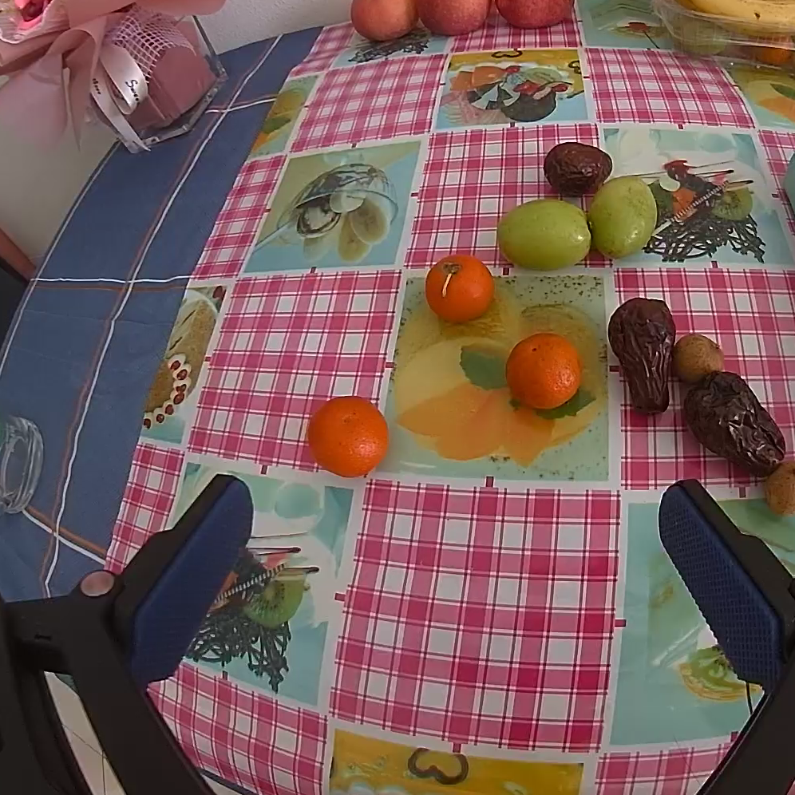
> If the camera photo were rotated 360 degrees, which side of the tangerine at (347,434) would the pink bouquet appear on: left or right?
Left.
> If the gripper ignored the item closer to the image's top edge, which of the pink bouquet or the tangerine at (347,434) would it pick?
The tangerine.
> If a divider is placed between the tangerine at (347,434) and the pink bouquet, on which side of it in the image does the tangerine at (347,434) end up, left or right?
Right.
